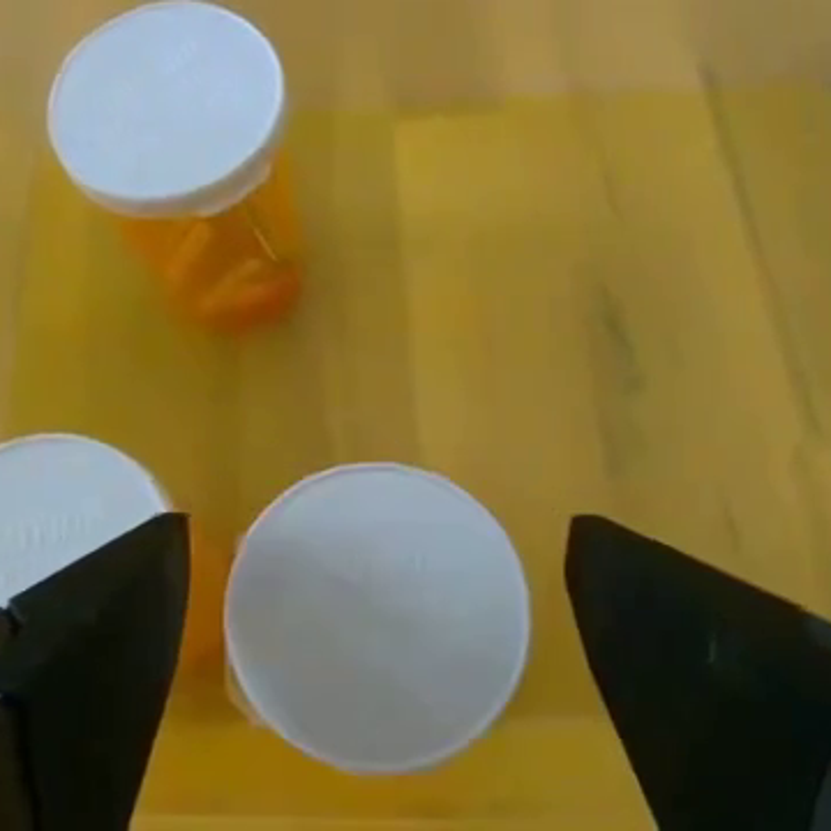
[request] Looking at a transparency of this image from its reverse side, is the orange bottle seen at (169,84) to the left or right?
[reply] Right
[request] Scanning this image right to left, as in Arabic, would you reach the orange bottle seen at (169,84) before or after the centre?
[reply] After
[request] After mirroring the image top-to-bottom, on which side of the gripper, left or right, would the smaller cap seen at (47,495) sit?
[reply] Left
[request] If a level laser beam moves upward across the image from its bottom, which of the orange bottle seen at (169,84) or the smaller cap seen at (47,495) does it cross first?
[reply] The smaller cap
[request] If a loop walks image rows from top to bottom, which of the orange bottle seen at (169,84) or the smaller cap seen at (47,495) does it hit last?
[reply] The smaller cap
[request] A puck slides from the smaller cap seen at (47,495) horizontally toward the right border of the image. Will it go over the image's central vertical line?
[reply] Yes
